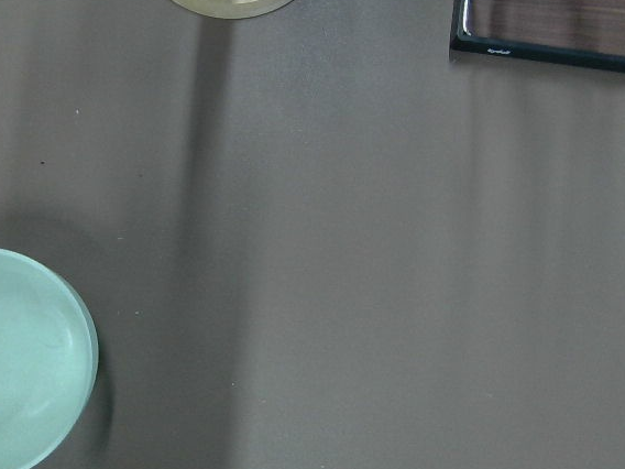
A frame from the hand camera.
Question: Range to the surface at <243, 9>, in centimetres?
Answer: 36.2 centimetres.

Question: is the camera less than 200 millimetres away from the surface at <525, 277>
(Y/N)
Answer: N.

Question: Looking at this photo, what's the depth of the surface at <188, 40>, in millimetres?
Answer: 364 millimetres.

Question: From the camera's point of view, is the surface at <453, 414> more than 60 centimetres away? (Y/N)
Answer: N.

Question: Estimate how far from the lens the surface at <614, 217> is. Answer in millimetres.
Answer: 363 millimetres.

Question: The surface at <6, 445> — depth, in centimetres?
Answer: 32.1 centimetres.

